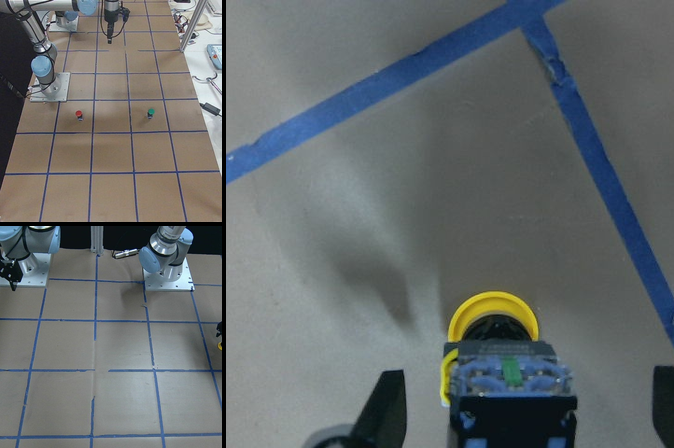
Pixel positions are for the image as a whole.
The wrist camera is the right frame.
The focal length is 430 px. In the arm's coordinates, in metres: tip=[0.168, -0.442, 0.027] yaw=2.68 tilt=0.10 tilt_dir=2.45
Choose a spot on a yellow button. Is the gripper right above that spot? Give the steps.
Yellow button: at (492, 317)
Where the gripper would land: (526, 380)
Error right in the image: about -0.011 m
Error up in the image: about 0.019 m
Image right, in the arm's axes = (cos(yaw), sin(yaw)) = (cos(2.68), sin(2.68)) = (-0.895, 0.445)
Image up, in the arm's axes = (-sin(yaw), cos(yaw)) = (-0.445, -0.895)
Move = error right * image right + error up * image up = -0.011 * (-0.895, 0.445) + 0.019 * (-0.445, -0.895) = (0.001, -0.022) m
Goal = tip + move = (0.168, -0.442) + (0.001, -0.022) = (0.169, -0.464) m
Length of the move = sqrt(0.001^2 + (-0.022)^2) = 0.022 m
Lined up (within 0.02 m)? 0.022 >= 0.02, so no
